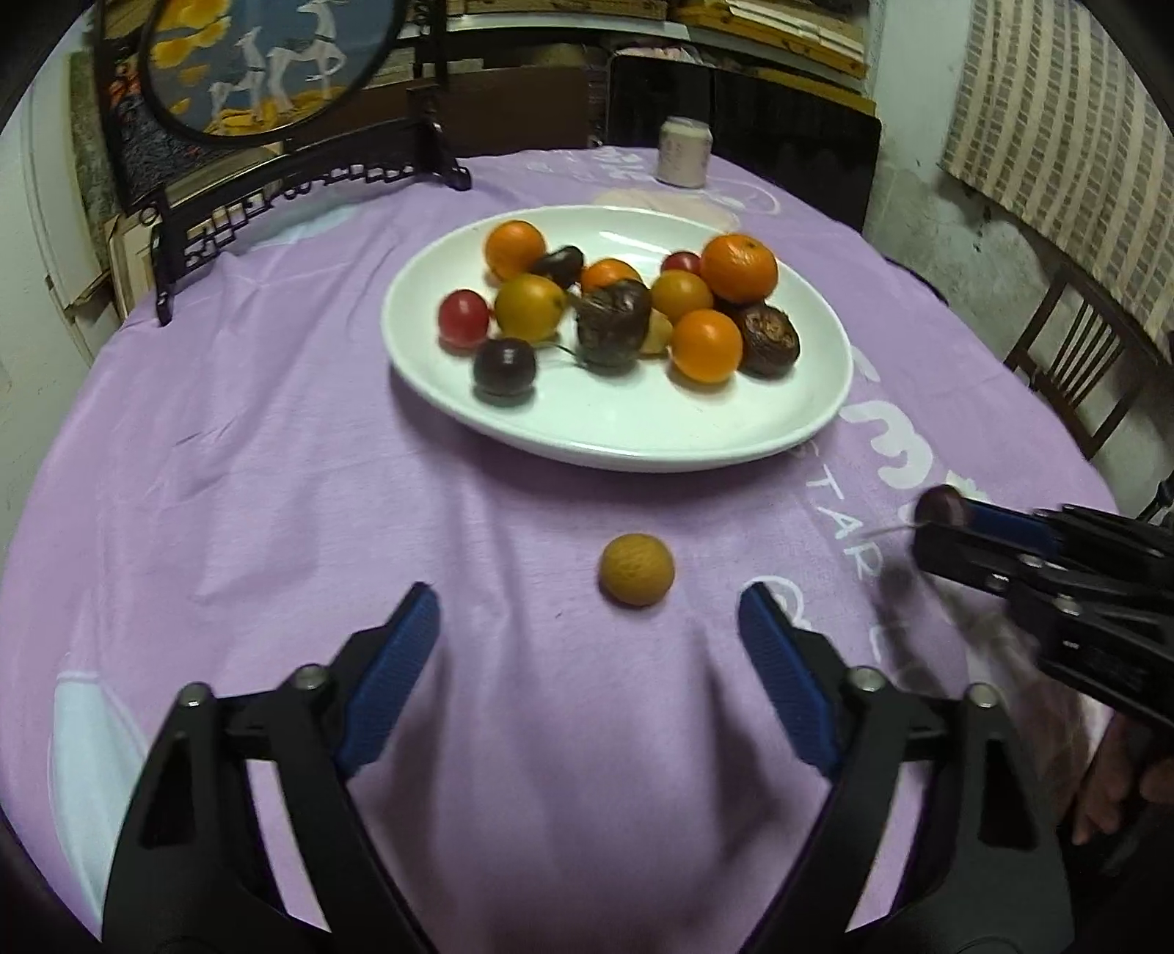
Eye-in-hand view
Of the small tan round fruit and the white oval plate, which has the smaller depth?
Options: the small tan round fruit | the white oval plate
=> the small tan round fruit
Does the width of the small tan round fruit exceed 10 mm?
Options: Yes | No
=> Yes
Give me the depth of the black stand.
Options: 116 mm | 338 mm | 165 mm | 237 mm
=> 338 mm
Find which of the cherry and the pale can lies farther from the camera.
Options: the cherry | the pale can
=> the pale can
